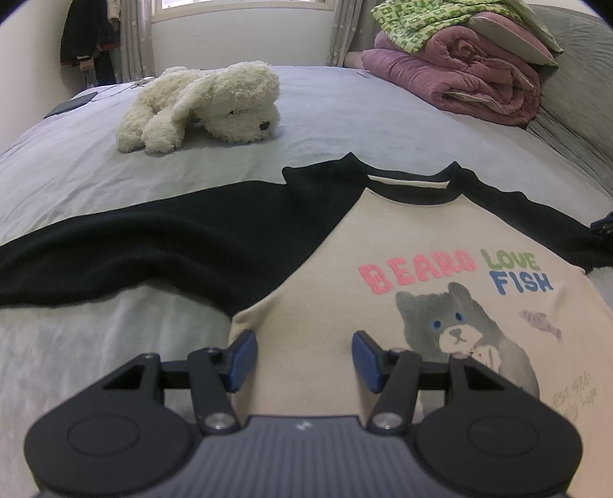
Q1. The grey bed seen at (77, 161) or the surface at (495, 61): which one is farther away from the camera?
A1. The surface at (495, 61)

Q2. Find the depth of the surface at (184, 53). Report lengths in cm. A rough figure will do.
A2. 169 centimetres

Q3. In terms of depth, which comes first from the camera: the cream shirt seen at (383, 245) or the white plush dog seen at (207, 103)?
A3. The cream shirt

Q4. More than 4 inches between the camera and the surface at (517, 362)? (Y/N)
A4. Y

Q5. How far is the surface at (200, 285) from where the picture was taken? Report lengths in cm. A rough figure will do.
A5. 18 centimetres

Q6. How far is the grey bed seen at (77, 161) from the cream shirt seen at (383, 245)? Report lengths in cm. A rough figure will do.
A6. 50 centimetres

